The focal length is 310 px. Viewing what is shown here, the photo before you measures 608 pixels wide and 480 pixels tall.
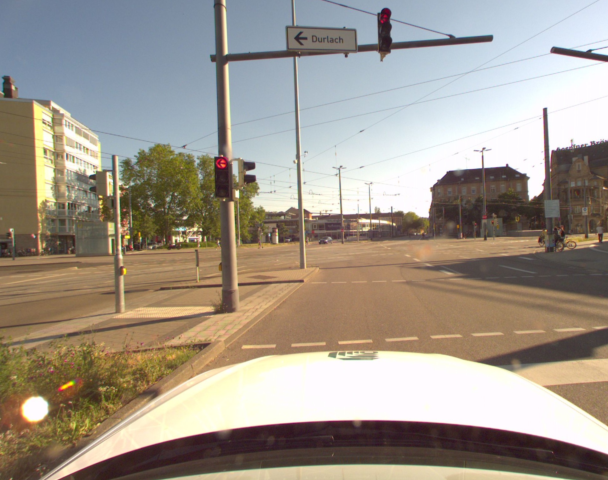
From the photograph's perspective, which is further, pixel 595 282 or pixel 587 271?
pixel 587 271

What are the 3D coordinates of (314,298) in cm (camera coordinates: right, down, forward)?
(33, 143, 763)

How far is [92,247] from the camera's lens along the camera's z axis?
4229 cm

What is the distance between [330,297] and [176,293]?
15.7 ft

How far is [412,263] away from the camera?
52.5 feet

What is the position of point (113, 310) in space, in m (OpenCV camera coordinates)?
(-4.35, 1.62, 7.94)

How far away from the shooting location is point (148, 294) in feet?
33.6

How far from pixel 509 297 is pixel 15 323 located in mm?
10853

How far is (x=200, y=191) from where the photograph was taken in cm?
6458

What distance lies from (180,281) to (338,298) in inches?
293

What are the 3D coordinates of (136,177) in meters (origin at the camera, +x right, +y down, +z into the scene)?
(-31.20, -11.95, 63.94)

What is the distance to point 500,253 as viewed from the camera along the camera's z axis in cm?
2012

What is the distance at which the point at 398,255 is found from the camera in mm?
21523

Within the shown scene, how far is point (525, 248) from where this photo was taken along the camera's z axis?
937 inches

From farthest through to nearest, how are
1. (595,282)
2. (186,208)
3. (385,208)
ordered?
(186,208) > (385,208) > (595,282)

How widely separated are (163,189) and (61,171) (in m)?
15.8

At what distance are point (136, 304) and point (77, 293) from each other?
388 centimetres

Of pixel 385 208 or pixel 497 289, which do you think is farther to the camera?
pixel 385 208

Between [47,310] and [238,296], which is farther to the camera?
[47,310]

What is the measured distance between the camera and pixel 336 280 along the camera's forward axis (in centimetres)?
1086

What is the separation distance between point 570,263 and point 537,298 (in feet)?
34.6

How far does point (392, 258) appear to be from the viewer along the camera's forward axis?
18.8 meters

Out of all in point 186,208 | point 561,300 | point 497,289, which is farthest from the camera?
point 186,208
